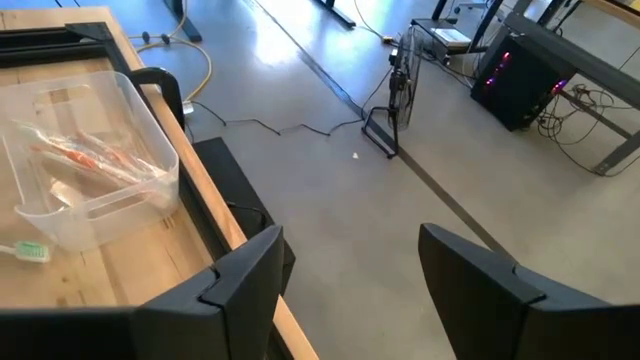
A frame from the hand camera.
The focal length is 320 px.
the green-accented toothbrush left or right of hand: Left
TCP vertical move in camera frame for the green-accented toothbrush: Down
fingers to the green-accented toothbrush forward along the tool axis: 172 mm
